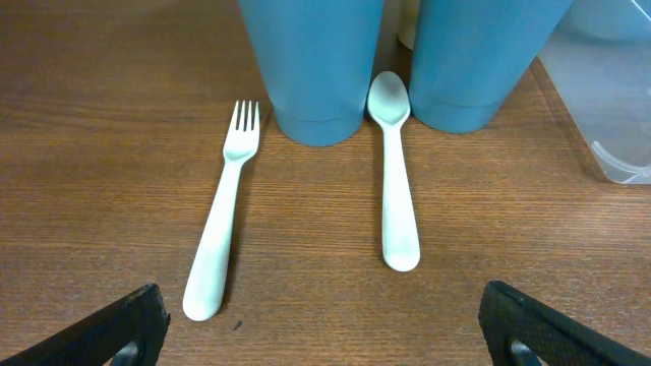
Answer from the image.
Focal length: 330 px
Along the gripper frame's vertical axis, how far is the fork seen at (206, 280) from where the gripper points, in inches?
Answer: 2.4 in down.
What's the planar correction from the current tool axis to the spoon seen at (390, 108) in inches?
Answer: 2.0 in to the right, 0.5 in up.
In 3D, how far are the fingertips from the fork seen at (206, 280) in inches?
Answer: 4.7 in.
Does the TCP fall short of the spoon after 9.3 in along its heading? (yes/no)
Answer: No.
